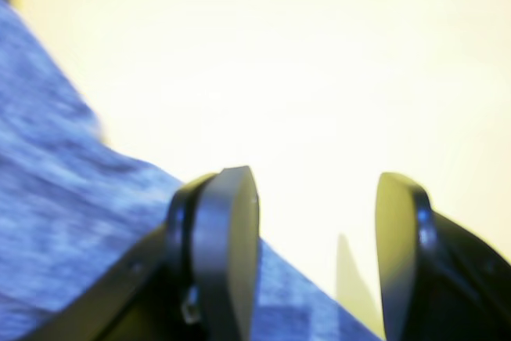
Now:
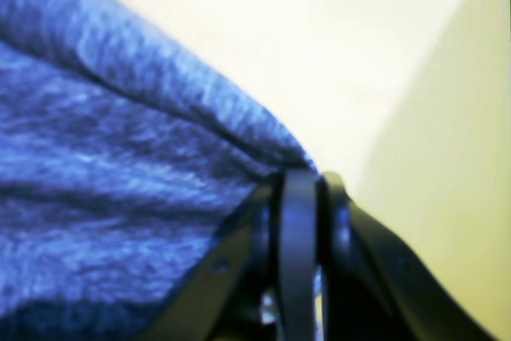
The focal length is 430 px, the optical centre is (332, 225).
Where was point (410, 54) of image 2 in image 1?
out of view
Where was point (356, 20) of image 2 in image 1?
[490, 206]
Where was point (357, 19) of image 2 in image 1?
[491, 204]
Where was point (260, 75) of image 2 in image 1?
hidden
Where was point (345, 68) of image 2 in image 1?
hidden
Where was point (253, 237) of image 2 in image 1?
on the gripper
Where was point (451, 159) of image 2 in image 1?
out of view
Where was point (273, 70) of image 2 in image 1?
hidden
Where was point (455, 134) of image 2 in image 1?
out of view
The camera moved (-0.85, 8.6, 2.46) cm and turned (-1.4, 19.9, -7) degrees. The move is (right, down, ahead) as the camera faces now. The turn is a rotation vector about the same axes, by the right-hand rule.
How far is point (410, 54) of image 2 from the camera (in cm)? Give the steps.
Match in image 1: out of view, so can't triangulate
Depth by eye ~ 21.9 cm
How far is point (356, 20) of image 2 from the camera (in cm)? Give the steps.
Match in image 1: (490, 206)
Lens distortion: small
Corrected for the turn = (490, 206) rotated by (1.4, -19.9, 7) degrees = (336, 206)
Disparity in y = 206 - 20 = 186 px
Pixels from centre = 206 - 225 = -19 px
Depth = (focal length * move down - pixels from centre * move ahead) / disparity = (430 * 8.6 - (-19) * 2.46) / 186 = (3698 - (-46.74)) / 186 = 3744.74 / 186 = 20.1 cm
